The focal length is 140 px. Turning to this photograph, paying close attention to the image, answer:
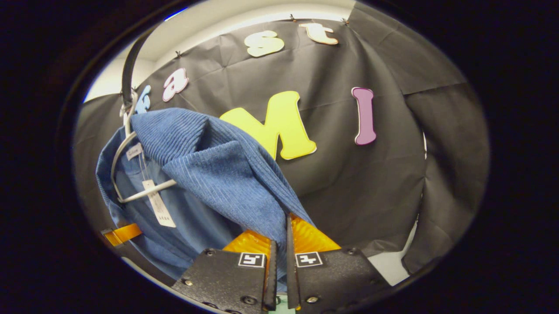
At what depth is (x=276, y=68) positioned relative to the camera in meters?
0.487

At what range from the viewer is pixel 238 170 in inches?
4.63

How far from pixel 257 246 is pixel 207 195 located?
0.186ft

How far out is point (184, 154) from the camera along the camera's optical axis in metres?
0.093

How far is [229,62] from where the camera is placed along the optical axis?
18.89 inches

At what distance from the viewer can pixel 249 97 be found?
1.652ft

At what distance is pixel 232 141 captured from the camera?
113 millimetres

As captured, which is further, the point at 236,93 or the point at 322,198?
the point at 322,198

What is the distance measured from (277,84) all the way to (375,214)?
94.8 centimetres

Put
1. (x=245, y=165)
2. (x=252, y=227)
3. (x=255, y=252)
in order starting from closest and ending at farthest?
1. (x=255, y=252)
2. (x=252, y=227)
3. (x=245, y=165)

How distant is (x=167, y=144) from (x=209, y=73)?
2.179 ft

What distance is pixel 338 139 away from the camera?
1.713 ft

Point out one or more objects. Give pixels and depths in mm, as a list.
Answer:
- garment (209, 174): 100 mm

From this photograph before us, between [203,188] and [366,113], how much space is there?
653 mm

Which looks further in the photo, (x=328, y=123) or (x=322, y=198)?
(x=322, y=198)

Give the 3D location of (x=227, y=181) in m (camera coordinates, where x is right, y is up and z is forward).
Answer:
(-0.044, -0.020, 0.108)

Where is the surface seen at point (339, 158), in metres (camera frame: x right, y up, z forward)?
(0.246, 0.009, 0.544)

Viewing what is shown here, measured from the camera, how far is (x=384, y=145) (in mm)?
536
